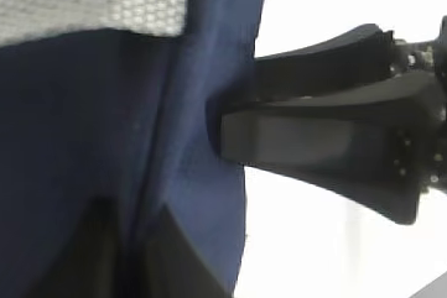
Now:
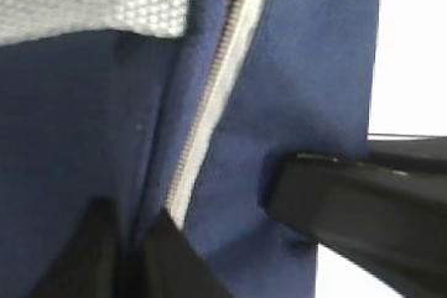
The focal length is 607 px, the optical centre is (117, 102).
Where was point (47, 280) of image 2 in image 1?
on the gripper
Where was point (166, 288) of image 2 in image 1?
on the gripper
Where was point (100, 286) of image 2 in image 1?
on the gripper
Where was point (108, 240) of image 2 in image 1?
on the gripper
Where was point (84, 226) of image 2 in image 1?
on the gripper
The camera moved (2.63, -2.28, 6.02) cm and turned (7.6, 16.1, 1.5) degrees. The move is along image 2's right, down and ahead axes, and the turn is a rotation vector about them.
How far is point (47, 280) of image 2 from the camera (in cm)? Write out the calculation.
Match in image 1: it moves with the camera, so can't triangulate
Depth by eye ≈ 8.6 cm
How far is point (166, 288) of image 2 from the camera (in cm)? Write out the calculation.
Match in image 1: it moves with the camera, so can't triangulate
Depth by eye ≈ 8.4 cm
